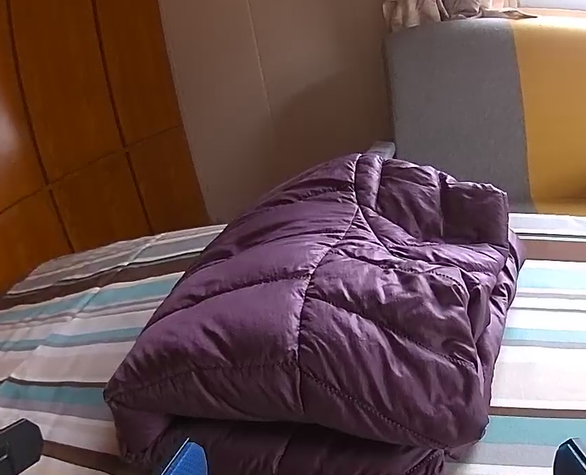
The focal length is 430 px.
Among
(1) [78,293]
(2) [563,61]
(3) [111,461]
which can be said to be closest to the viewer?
(3) [111,461]

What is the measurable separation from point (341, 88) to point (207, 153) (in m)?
0.66

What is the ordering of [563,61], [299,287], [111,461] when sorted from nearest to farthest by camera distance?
[299,287] → [111,461] → [563,61]

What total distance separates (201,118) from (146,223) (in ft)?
1.72

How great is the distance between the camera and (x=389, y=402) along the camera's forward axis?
0.527ft

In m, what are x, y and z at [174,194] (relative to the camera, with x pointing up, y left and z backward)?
(0.196, 0.504, -1.747)

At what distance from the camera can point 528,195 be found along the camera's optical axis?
1.07m

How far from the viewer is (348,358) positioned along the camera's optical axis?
0.567ft

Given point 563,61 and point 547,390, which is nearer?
point 547,390

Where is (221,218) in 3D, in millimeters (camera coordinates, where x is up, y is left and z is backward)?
(94, 331, -1941)

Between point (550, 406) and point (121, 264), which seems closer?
point (550, 406)

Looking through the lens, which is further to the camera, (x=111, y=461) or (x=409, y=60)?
(x=409, y=60)

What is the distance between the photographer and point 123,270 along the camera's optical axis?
66.3 centimetres

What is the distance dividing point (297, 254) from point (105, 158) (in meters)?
1.38

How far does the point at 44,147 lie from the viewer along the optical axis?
1.16 metres

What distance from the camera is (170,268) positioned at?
1.953 feet

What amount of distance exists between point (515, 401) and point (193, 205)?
175.5 cm

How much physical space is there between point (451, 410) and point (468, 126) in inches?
43.49

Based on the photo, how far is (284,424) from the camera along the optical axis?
8.31 inches

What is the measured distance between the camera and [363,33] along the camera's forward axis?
55.40 inches

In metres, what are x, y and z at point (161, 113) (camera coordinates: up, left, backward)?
(0.534, 0.567, -1.687)

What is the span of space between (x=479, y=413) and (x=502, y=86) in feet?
3.73

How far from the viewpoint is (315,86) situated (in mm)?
1559
